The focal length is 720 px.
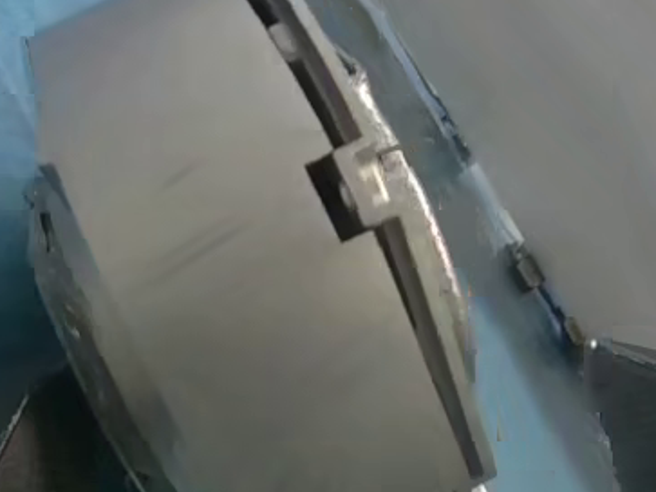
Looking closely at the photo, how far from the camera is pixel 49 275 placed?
7.7cm

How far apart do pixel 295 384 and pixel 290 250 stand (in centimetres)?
1.4

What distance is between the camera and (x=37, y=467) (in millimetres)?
76

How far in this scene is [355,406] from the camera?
0.07m

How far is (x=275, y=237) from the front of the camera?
0.07 m

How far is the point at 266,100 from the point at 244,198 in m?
0.01

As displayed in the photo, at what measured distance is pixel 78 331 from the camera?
0.07m

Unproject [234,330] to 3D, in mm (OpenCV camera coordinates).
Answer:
(-9, 9, 71)

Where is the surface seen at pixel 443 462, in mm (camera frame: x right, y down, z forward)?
(14, 26, 83)

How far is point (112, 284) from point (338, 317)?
0.92 inches

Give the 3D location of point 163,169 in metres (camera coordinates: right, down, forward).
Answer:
(-0.017, -0.008, 0.074)

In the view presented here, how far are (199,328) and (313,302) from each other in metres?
0.01

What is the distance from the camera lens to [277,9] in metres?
0.09

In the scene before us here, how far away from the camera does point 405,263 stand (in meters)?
0.08

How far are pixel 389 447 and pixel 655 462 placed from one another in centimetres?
3.3

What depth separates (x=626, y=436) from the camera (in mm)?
93

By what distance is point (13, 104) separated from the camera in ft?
0.47

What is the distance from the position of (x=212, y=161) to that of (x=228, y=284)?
0.043 feet
